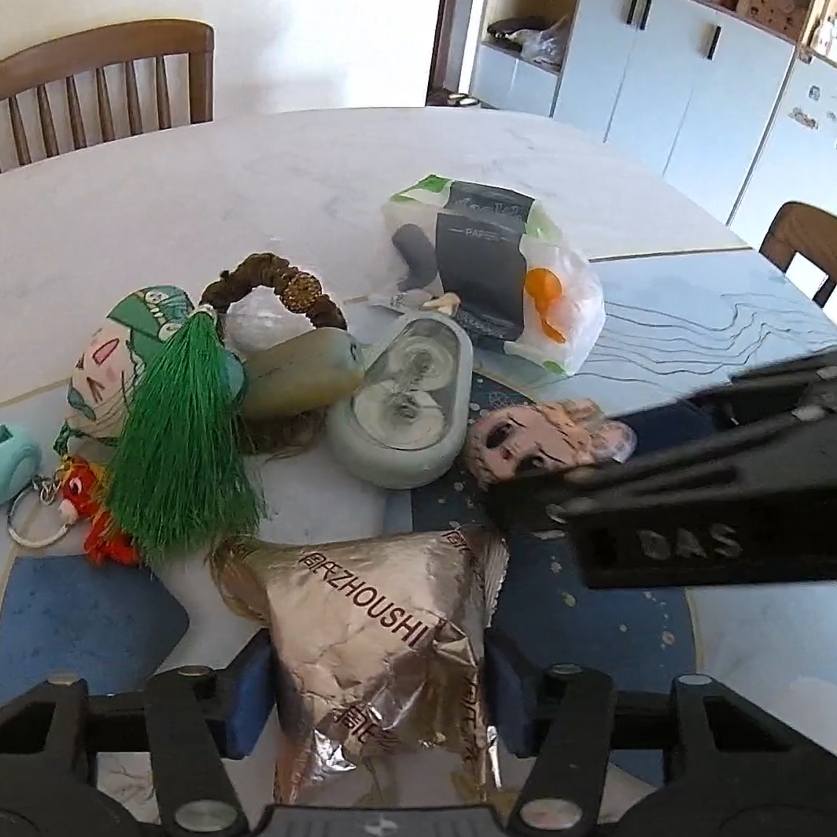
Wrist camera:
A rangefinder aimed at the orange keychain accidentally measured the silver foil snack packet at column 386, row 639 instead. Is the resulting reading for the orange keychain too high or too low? Too low
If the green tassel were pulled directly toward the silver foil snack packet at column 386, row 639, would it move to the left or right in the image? Right
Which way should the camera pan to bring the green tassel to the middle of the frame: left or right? Left
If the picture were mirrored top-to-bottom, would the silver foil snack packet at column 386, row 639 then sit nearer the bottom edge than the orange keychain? No
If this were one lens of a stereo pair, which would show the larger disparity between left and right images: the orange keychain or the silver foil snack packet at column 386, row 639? The silver foil snack packet
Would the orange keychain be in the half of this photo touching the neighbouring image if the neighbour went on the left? Yes
